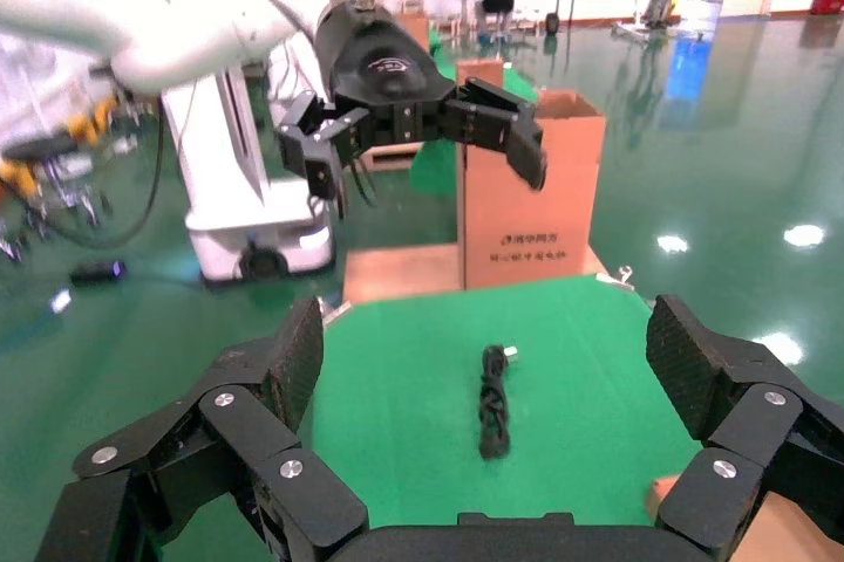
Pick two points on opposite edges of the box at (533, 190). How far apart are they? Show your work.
Physical size ≈ 41.4 cm
Edge pixels: (458, 190), (594, 190)
Size in the image = 594 - 458 = 136 px
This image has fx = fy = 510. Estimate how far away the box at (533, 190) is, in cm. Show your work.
Depth = focal length × physical size / size in the image = 510 × 41.4 / 136 = 155.2 cm
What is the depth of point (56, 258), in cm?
247.2
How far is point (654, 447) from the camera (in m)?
0.681
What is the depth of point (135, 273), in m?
2.341
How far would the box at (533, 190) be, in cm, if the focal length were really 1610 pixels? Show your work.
Depth = focal length × physical size / size in the image = 1610 × 41.4 / 136 = 490.1 cm
